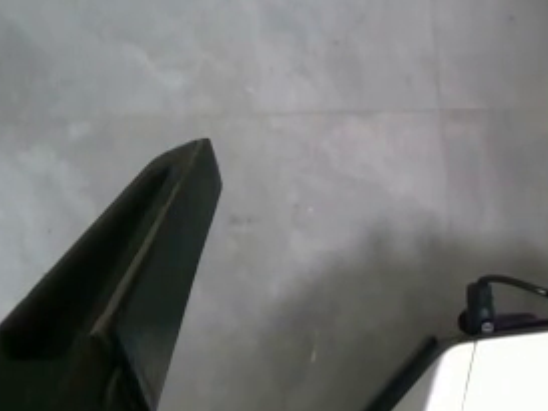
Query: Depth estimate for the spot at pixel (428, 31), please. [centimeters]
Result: About 84.5 centimeters
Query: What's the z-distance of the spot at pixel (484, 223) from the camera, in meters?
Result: About 0.805 meters
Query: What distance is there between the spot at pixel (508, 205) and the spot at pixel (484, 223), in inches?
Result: About 1.6 inches
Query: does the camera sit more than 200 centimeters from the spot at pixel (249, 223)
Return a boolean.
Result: False
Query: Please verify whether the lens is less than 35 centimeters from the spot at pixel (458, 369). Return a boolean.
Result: False
